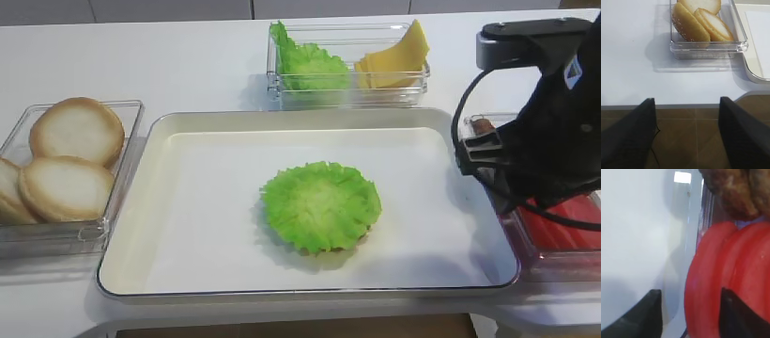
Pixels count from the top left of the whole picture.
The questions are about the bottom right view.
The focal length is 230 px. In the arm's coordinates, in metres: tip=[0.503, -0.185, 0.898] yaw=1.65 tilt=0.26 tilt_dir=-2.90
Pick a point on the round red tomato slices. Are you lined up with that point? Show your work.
Round red tomato slices: pixel (763, 283)
Spot straight below the gripper: (691, 305)
Error right in the image ≈ 0.045 m
Error up in the image ≈ 0.006 m
Image right, in the arm's axes = (cos(yaw), sin(yaw)) = (cos(1.65), sin(1.65)) = (-0.079, 0.997)
Image up, in the arm's axes = (-sin(yaw), cos(yaw)) = (-0.997, -0.079)
Move = error right × image right + error up × image up = 0.045 × (-0.079, 0.997) + 0.006 × (-0.997, -0.079) = (-0.010, 0.044) m
Target = tip + move = (0.503, -0.185) + (-0.010, 0.044) = (0.493, -0.141) m
Length of the move = √((-0.010)² + 0.044²) = 0.045 m
Lined up (within 0.02 m)? 0.045 ≥ 0.02, so no
